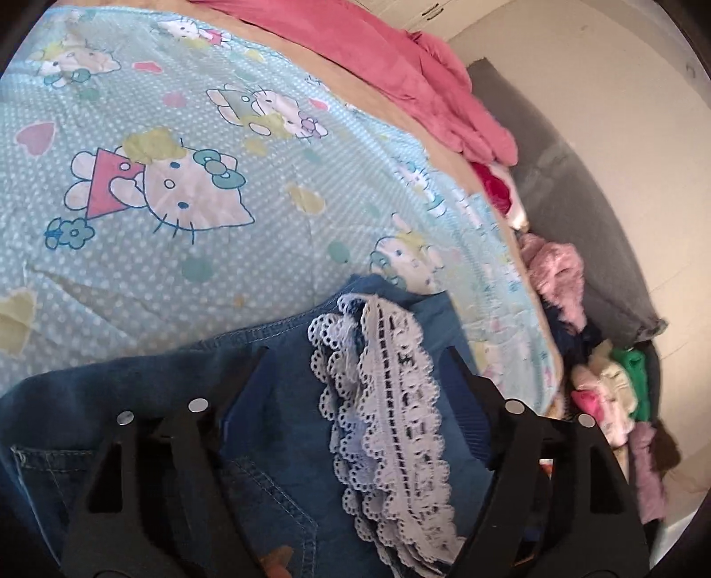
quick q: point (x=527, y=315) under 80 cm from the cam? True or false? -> true
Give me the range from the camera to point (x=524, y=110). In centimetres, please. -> 124.4 cm
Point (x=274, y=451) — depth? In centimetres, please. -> 9.7 cm
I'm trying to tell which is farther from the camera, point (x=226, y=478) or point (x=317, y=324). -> point (x=317, y=324)
